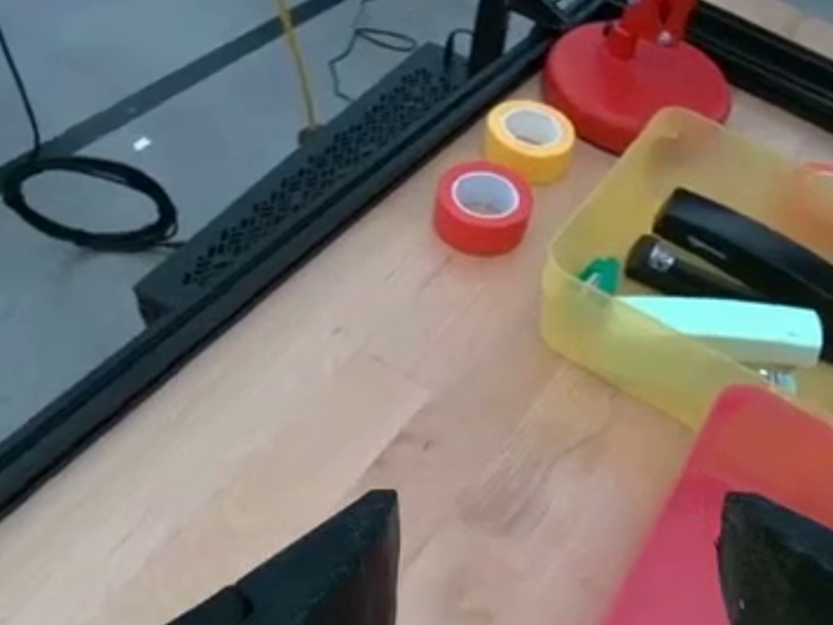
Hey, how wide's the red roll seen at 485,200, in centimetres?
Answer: 6.0 cm
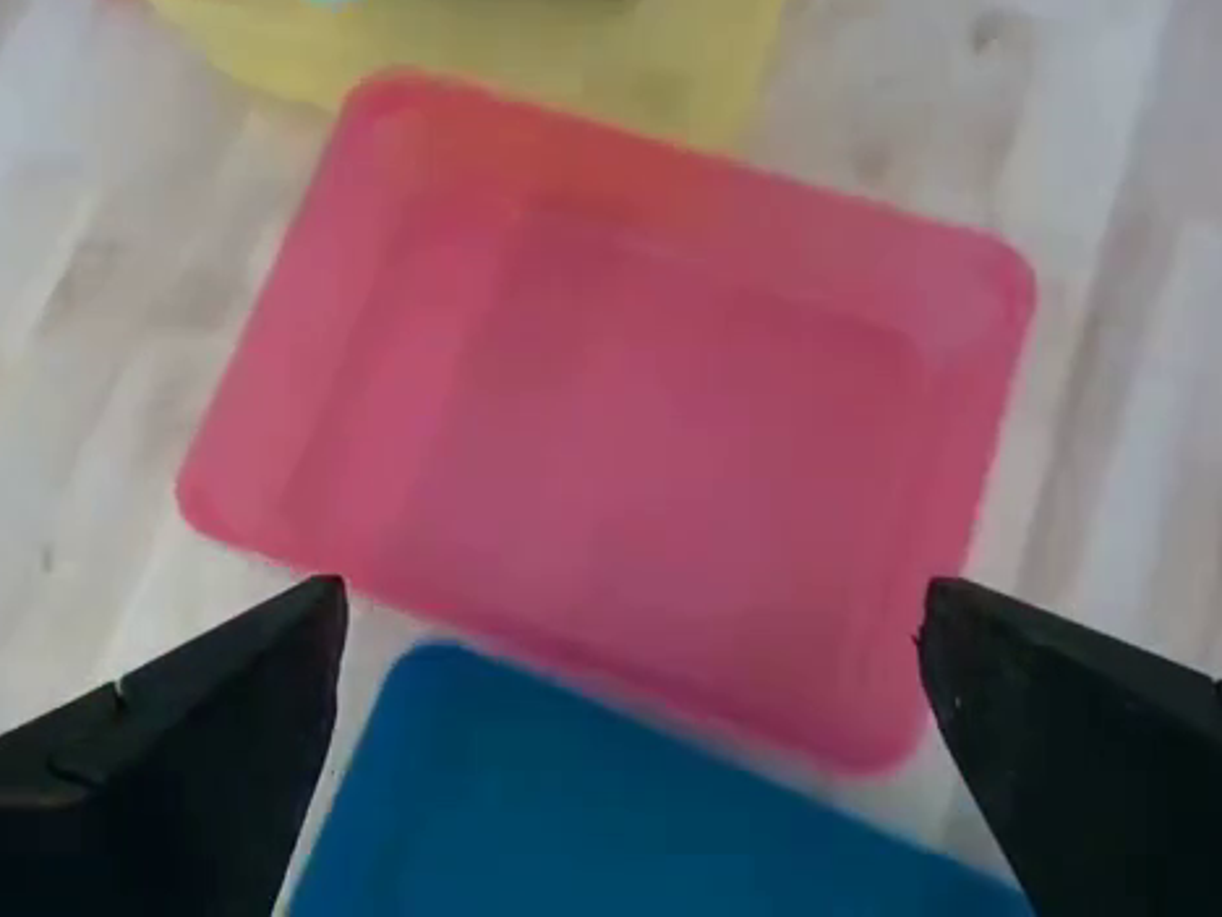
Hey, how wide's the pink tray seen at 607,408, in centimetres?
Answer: 25.4 cm
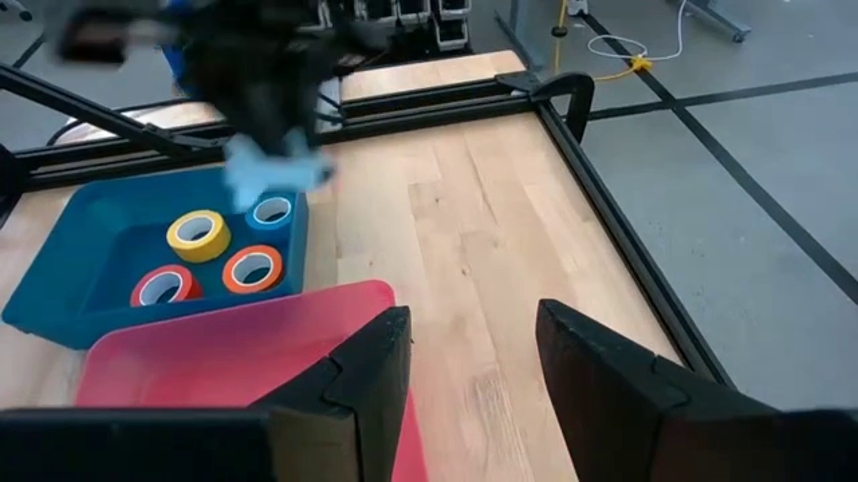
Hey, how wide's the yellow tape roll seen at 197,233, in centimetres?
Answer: 5.9 cm
